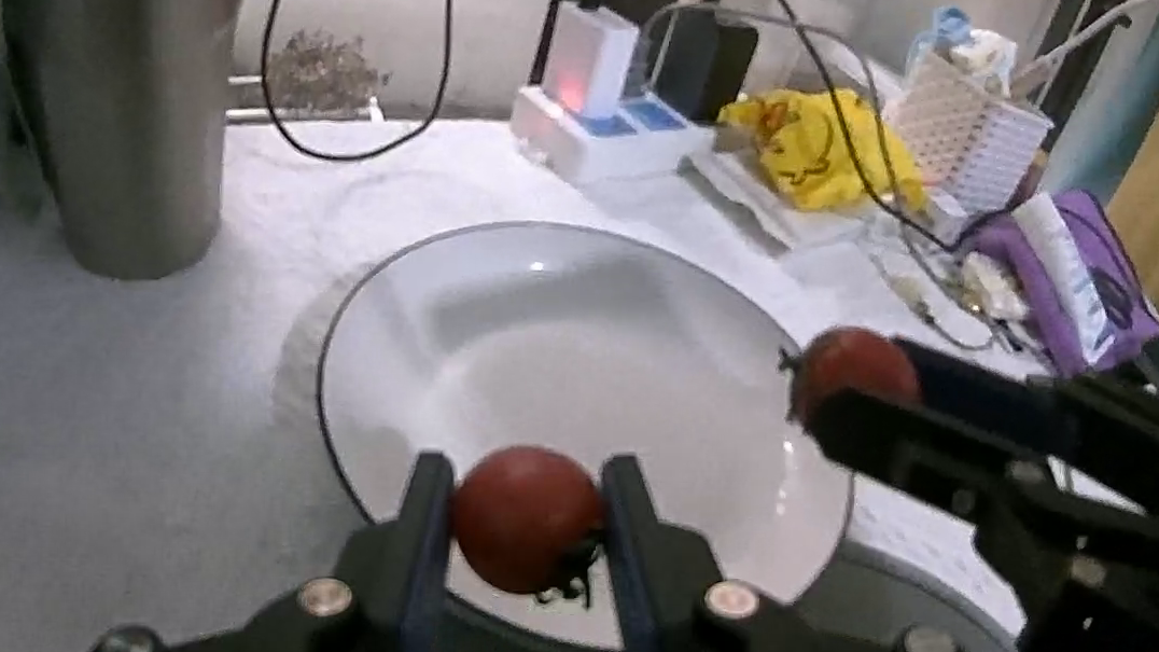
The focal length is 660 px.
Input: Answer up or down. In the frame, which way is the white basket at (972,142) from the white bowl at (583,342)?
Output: Up
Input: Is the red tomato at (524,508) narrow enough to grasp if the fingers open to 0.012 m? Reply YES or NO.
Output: NO
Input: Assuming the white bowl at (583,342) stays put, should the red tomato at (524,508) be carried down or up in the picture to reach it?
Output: Up
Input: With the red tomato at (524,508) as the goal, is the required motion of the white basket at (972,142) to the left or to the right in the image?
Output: Left
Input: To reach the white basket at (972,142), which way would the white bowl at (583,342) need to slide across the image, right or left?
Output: Right
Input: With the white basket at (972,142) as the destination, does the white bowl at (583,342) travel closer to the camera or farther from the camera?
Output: Farther
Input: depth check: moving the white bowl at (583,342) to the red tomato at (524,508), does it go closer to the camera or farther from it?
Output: Closer
